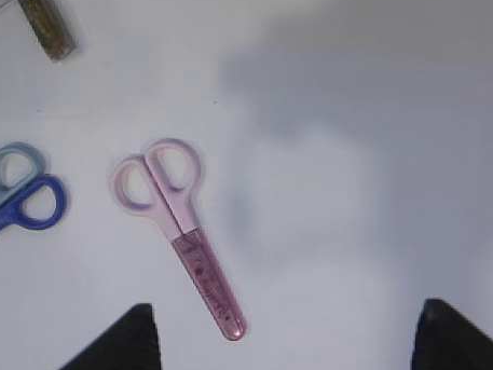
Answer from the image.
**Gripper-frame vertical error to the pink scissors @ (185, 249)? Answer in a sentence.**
In the gripper frame, the vertical correction needed to align with the pink scissors @ (185, 249) is 7.7 cm down.

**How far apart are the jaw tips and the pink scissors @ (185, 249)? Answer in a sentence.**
The gap from the gripper tips to the pink scissors @ (185, 249) is around 19.5 cm.

